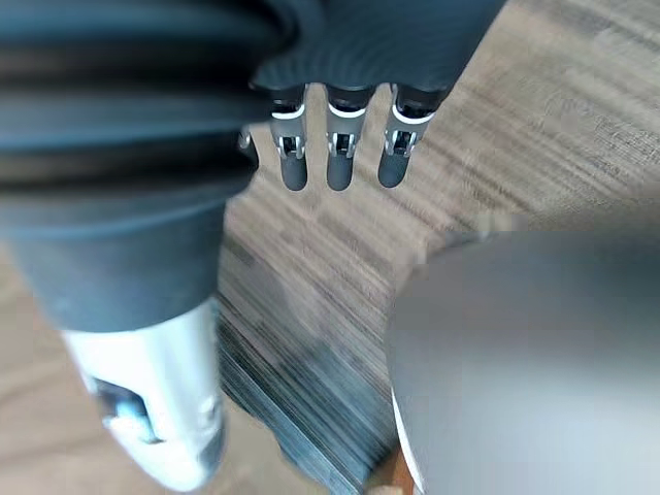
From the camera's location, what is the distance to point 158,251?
0.212 ft

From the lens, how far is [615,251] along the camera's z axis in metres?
0.094

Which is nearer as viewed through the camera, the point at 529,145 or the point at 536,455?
the point at 536,455

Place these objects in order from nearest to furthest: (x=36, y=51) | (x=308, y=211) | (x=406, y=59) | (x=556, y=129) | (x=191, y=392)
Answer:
(x=36, y=51)
(x=406, y=59)
(x=191, y=392)
(x=556, y=129)
(x=308, y=211)

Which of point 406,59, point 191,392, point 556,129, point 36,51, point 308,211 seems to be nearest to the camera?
point 36,51

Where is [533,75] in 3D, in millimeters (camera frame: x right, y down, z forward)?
(404, -351, 592)

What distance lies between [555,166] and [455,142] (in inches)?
7.25

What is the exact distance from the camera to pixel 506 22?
60.6 centimetres

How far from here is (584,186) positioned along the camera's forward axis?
1.851 feet

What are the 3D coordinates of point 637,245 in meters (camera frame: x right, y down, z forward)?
(0.093, -0.004, 0.091)

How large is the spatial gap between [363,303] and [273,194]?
0.353m

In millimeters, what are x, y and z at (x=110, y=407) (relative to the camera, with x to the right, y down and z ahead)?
(-57, 40, 84)

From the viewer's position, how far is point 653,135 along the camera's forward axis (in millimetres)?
532

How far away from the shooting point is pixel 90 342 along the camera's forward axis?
73 millimetres

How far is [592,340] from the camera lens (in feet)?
0.278

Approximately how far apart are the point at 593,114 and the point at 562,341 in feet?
2.286

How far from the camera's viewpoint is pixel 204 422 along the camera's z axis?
9.8 cm

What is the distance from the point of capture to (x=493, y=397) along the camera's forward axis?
94 mm

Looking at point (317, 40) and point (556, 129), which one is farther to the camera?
point (556, 129)

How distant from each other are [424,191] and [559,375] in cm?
61.8

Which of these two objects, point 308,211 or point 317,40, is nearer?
point 317,40

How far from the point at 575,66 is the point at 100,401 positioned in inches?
32.34

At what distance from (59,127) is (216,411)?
90 millimetres
